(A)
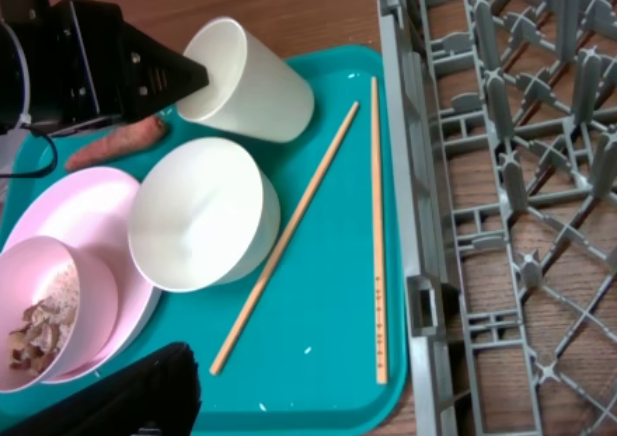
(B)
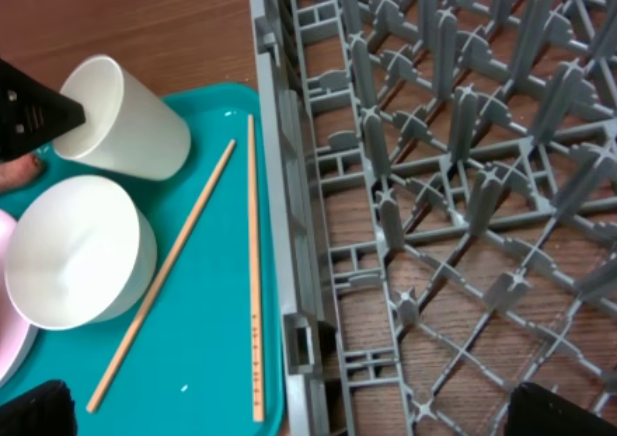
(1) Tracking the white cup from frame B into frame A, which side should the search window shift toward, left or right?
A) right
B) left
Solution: A) right
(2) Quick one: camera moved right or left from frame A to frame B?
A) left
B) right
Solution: B) right
